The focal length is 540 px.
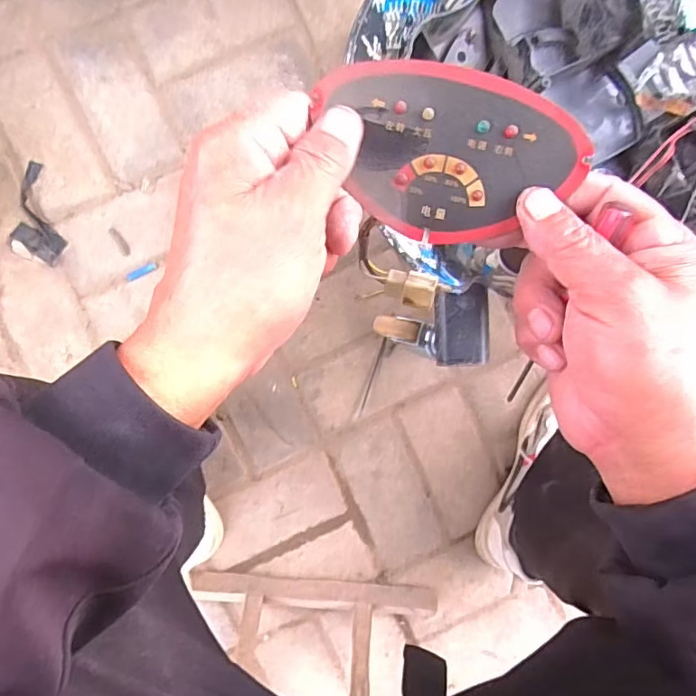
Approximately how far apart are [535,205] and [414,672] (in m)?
0.323

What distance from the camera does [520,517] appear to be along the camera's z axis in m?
0.667

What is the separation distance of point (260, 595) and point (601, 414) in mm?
596

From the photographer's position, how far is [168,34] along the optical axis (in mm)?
696

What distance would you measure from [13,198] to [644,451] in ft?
2.461

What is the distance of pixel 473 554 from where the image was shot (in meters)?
0.747

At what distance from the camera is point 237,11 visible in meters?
0.704

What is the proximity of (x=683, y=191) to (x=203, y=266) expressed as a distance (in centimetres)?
44.2

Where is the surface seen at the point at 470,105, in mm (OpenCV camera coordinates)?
(55, -109, 245)

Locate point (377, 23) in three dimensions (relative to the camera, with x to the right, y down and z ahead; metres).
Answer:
(0.022, -0.242, 0.405)

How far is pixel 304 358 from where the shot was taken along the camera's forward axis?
0.718 meters

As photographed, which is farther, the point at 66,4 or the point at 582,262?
the point at 66,4

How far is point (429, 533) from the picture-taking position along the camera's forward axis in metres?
0.740

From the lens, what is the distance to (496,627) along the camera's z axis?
2.468 feet

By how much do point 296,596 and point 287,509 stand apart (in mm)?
110

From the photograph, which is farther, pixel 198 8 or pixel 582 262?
pixel 198 8

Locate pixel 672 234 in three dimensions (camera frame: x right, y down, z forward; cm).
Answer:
(14.3, -5.0, 23.9)

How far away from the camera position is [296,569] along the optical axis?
0.730 metres

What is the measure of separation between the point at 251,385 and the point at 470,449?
0.309 metres

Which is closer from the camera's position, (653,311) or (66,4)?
(653,311)

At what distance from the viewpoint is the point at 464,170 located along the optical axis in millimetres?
253
